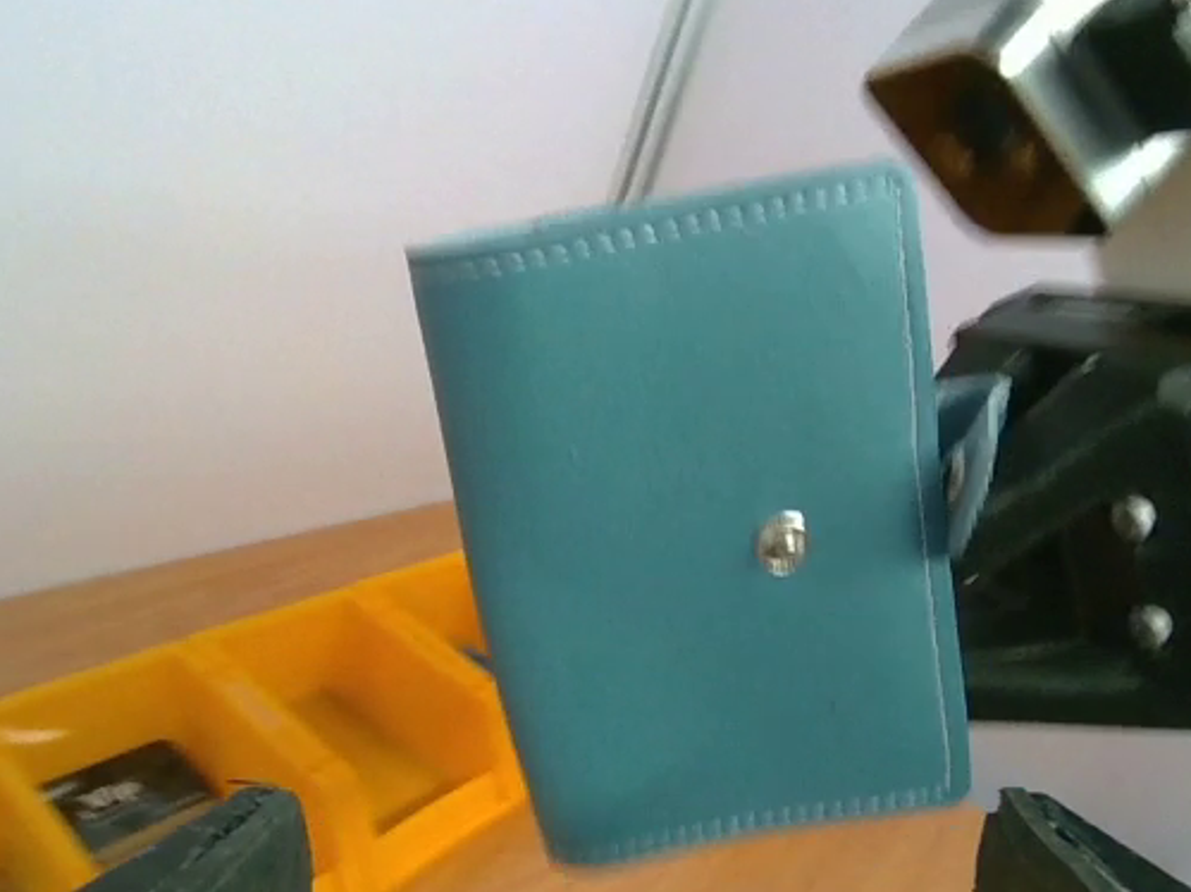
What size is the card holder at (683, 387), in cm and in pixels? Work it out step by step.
Actual size ≈ 8.1 cm
Edges: (468, 560), (987, 469)
Apparent size = √((987 - 468)² + (560 - 469)²) = 527 px
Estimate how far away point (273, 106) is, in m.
0.597
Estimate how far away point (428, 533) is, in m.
0.873
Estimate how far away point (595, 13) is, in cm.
77.0
